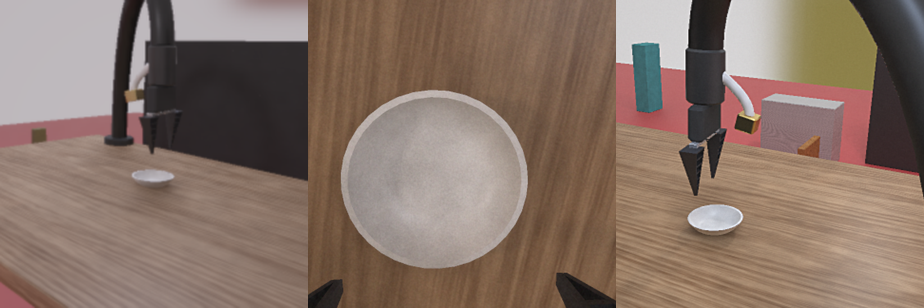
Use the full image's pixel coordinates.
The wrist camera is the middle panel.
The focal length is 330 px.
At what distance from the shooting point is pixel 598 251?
0.188 metres

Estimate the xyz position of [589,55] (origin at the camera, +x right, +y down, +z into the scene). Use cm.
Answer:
(6.2, -4.8, 16.4)

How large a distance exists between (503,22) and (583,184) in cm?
9.3

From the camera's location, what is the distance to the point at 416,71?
0.524ft

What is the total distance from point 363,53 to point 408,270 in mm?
117

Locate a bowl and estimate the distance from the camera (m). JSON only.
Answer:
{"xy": [434, 179], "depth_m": 0.168}

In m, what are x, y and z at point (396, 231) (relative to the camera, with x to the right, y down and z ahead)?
(-0.033, 0.039, 0.166)

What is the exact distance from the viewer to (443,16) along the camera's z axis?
15.5 cm

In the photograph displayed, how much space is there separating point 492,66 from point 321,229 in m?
0.123

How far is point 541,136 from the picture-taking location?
171 mm

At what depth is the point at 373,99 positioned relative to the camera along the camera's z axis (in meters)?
0.161

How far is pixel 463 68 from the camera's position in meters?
0.161

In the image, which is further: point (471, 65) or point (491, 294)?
point (491, 294)

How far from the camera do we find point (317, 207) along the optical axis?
17.2 centimetres

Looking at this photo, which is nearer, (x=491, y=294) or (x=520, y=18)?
(x=520, y=18)

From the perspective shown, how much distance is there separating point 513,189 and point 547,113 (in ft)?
0.141

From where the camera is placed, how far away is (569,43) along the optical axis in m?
0.162

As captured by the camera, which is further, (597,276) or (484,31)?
(597,276)
